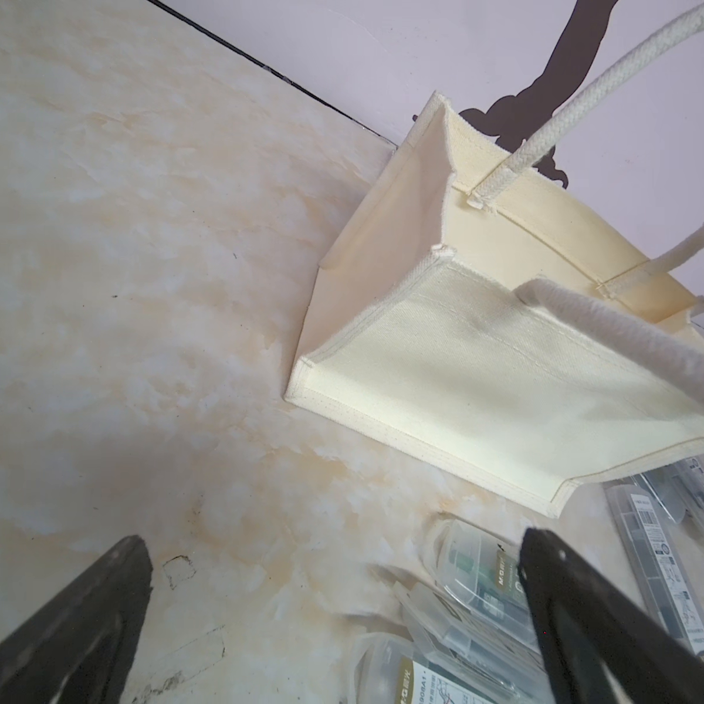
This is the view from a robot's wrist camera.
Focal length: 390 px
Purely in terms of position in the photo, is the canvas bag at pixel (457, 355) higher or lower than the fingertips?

higher

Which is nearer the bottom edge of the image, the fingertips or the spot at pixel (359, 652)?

the spot at pixel (359, 652)

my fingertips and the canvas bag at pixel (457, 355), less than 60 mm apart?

no

